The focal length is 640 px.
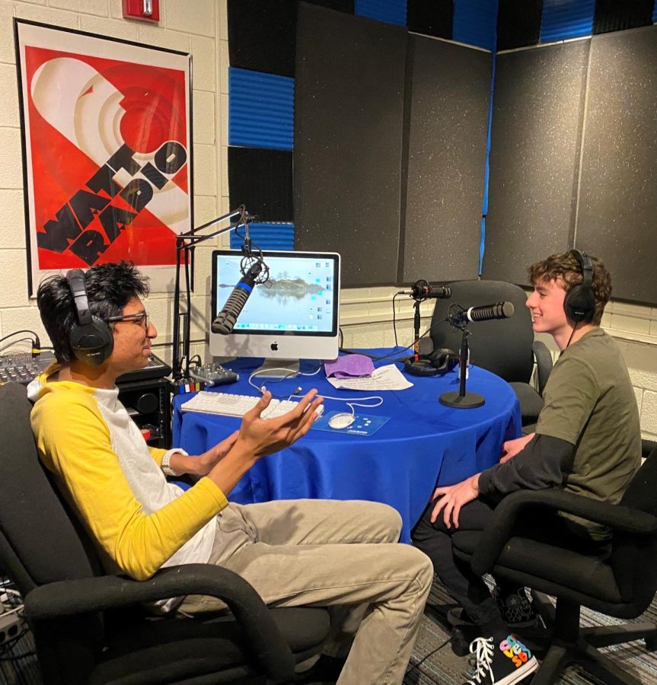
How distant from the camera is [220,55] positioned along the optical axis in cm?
296

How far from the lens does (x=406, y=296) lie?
3.95 meters

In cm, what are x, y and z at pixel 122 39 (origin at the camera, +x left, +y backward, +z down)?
(86, -267, -127)

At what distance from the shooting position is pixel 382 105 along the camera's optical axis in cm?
359

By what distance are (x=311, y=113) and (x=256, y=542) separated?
2.39 meters

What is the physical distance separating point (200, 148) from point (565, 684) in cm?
258

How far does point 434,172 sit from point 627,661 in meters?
2.78

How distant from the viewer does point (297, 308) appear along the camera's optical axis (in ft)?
8.34

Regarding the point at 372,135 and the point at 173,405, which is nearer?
the point at 173,405

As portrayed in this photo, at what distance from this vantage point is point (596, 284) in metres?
1.86

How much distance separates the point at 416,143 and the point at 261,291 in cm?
176

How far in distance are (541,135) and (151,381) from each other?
2810 mm

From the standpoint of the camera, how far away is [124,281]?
4.80 ft

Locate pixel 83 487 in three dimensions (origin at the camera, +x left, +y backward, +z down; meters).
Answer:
(0.46, -1.21, 0.27)

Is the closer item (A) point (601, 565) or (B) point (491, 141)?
(A) point (601, 565)

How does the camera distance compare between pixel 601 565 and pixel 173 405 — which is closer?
pixel 601 565

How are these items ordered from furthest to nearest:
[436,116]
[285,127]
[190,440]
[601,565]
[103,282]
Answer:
1. [436,116]
2. [285,127]
3. [190,440]
4. [601,565]
5. [103,282]

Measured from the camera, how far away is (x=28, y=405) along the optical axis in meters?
1.33

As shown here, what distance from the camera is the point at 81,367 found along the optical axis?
4.56 ft

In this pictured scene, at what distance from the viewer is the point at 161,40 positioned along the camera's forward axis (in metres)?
2.78

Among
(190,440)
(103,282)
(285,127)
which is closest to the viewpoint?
(103,282)

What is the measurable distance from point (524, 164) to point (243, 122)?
6.01 ft

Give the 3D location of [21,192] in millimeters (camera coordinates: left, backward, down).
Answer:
(1218, -2525, -597)
